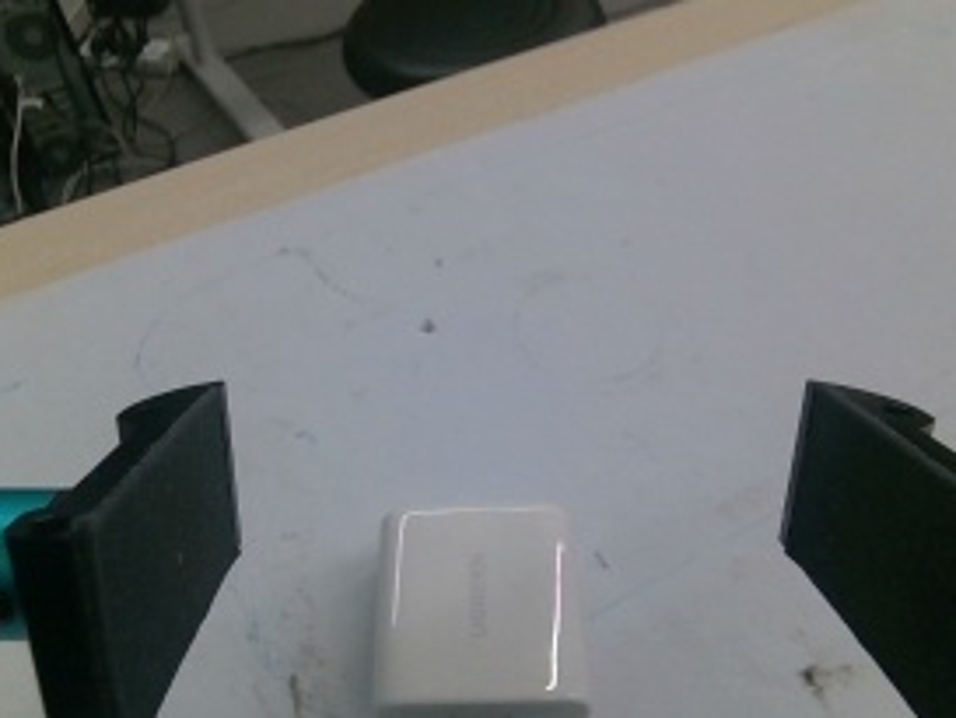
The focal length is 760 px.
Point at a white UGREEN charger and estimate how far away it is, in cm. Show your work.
Position in the image: (478, 667)
Opposite edges: (376, 647), (583, 647)
Size in the image = 583 - 376 = 207 px
Actual size ≈ 4.5 cm
Depth = focal length * actual size / size in the image = 760 * 4.5 / 207 = 16.5 cm
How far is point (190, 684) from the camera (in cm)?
19.1
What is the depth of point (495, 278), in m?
0.276
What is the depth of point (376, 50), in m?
0.845
